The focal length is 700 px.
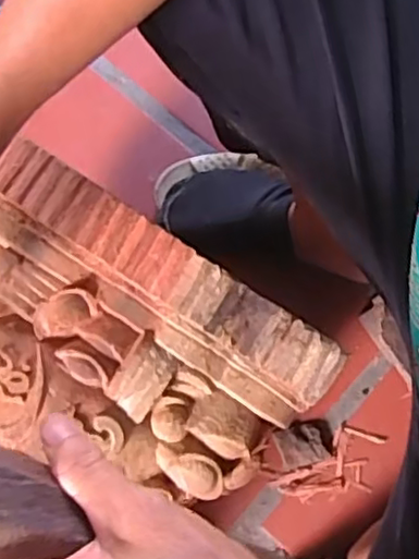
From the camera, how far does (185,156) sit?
70.5 centimetres

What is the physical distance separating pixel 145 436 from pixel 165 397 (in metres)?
0.03

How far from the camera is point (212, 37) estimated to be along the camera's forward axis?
39.0 cm

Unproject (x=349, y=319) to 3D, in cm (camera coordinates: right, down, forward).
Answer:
(13.2, 3.8, 66.3)

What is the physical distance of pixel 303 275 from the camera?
25.80 inches

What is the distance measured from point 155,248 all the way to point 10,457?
0.21 m

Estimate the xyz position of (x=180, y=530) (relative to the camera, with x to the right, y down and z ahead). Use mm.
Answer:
(-11, 95, 263)

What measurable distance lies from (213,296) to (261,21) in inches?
6.83

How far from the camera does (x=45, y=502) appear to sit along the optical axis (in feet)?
0.90

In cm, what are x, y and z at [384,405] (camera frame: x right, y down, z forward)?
(16.3, 11.8, 65.4)

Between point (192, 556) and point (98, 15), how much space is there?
23.9cm

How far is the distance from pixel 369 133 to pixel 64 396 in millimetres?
252

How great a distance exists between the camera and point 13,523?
265 mm

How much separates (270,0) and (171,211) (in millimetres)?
309

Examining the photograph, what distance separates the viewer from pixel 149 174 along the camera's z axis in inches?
27.78

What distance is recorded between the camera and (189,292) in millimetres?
462

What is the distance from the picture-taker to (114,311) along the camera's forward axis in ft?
1.53

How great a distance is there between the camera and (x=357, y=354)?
26.31 inches
